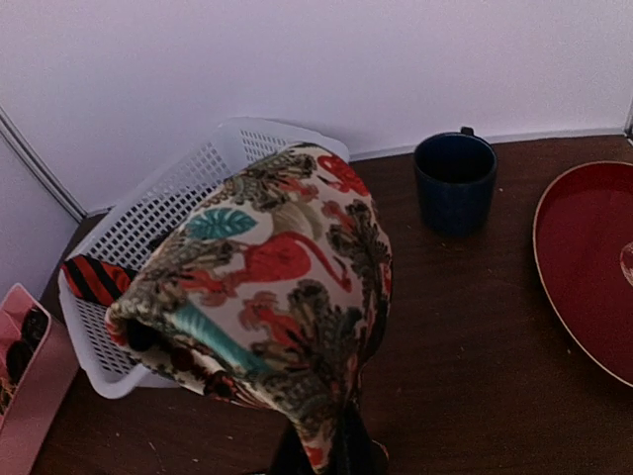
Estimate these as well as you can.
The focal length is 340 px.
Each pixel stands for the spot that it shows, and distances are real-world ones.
* **point (351,32) ↔ point (594,301) distance:** 42.3 cm
* **point (550,78) camera distance:** 37.8 cm
* **sensor-to-point (351,32) distance:** 38.1 cm
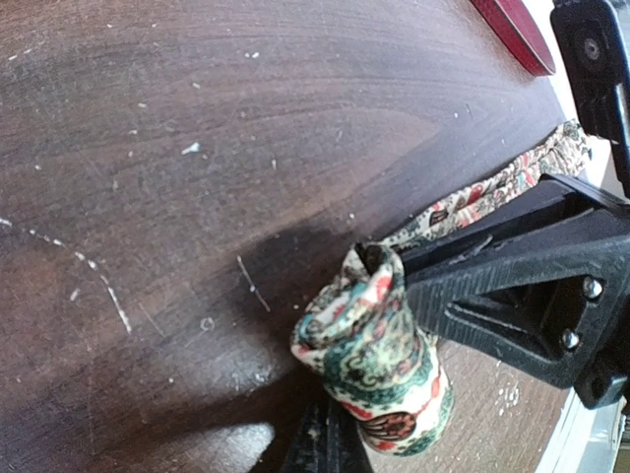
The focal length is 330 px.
* **point (412,36) ↔ point (319,23) distance:** 7.9 cm
* **point (319,23) camera distance:** 13.1 cm
* **sensor-to-point (43,256) distance:** 6.2 cm
